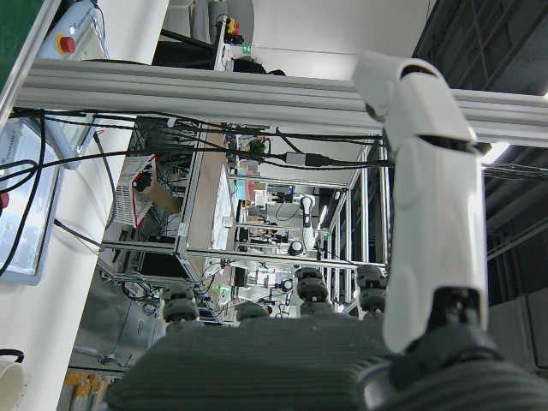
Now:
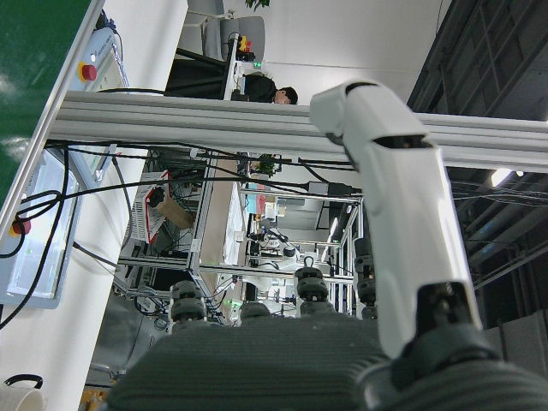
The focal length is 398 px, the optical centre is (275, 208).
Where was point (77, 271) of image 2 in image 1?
[59, 249]
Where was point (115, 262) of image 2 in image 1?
[98, 242]
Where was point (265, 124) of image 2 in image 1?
[243, 93]
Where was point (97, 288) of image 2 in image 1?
[80, 268]
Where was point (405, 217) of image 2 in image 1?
moved
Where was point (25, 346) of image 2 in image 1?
[5, 322]
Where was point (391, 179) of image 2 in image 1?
moved
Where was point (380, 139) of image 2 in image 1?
moved
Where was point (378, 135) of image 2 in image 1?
moved
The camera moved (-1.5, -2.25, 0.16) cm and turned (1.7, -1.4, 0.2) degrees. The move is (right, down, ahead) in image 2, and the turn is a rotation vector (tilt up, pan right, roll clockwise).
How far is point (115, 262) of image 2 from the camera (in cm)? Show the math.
Same point in image 1: (98, 242)
Lens distortion: small
Corrected for the turn = (98, 242) rotated by (-1.7, 1.4, -0.2) degrees = (109, 254)
Parallax in y = 254 - 262 = -8 px, too small to triangulate
Depth by eye ≈ 112.6 cm
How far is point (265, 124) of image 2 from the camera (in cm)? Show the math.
Same point in image 1: (243, 93)
Lens distortion: small
Corrected for the turn = (243, 93) rotated by (-1.7, 1.4, -0.2) degrees = (253, 106)
Parallax in y = 106 - 124 = -18 px
Pixels from centre = 106 - 208 = -102 px
Depth = (focal length × move down - pixels from centre × move ahead) / parallax = (398 × (-2.25) - (-102) × 0.16) / (-18) = (-895.5 - (-16.32)) / (-18) = -879.18 / (-18) = 48.8 cm
